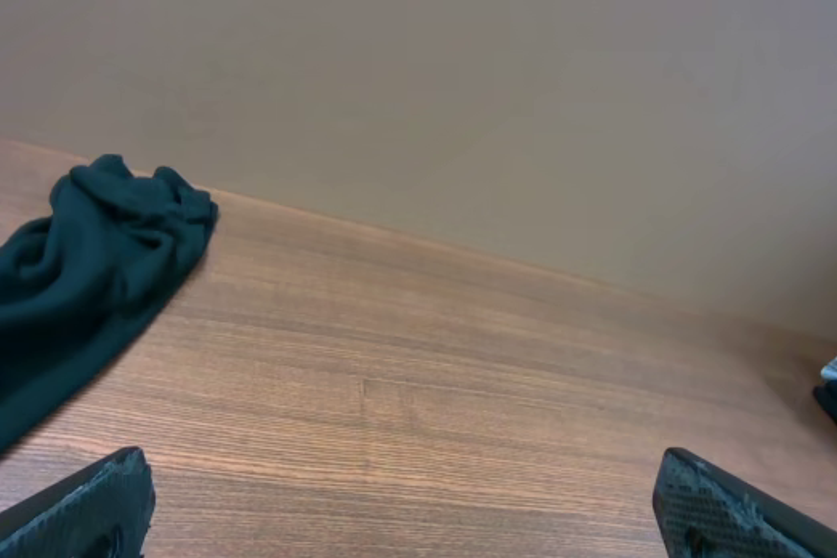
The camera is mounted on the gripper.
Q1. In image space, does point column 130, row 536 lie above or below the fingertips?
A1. below

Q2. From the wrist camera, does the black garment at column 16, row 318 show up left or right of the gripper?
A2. left

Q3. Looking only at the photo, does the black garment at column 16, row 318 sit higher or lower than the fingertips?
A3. higher

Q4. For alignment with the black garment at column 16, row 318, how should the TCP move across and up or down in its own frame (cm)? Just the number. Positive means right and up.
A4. [-20.8, -6.2]

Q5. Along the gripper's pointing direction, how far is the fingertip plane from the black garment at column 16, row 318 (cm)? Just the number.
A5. 16.8

